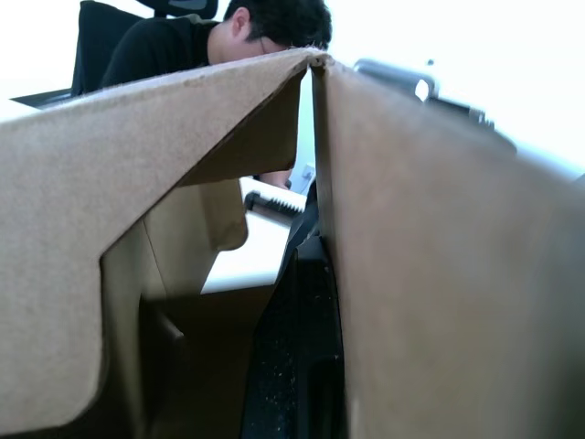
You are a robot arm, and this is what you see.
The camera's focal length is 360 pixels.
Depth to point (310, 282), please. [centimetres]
Its depth is about 7.1cm.

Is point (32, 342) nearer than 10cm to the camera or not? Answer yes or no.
Yes

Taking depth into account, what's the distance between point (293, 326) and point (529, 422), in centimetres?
Estimated: 3.7cm.

